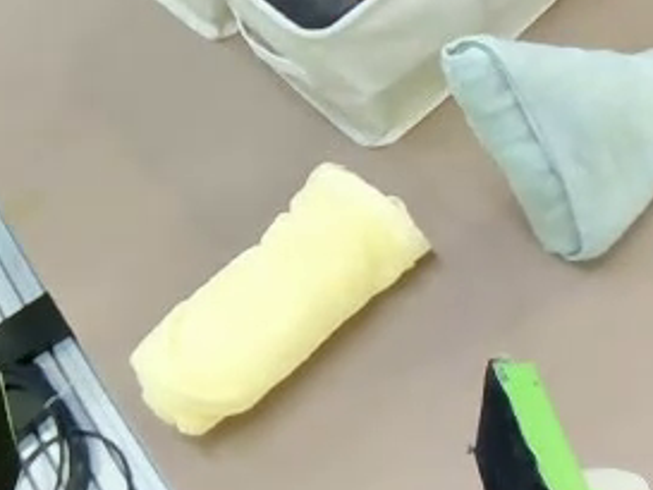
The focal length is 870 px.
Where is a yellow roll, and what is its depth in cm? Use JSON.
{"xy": [345, 240], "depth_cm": 59.0}
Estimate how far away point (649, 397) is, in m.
0.50
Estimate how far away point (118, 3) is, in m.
0.95
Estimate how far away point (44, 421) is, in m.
0.84
